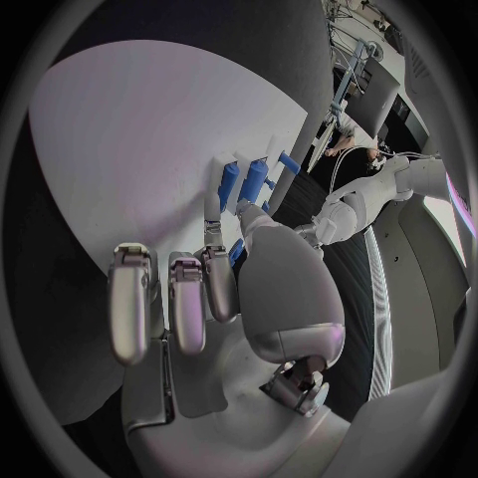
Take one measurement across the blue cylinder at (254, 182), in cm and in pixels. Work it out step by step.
Physical size ~ 2.1 cm
Edges: (245, 179), (262, 185)
Apparent size = sqrt((262 - 245)**2 + (185 - 179)**2) = 18 px
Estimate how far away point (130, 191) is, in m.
0.066
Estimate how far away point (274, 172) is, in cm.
26.3
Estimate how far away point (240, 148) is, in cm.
13.6
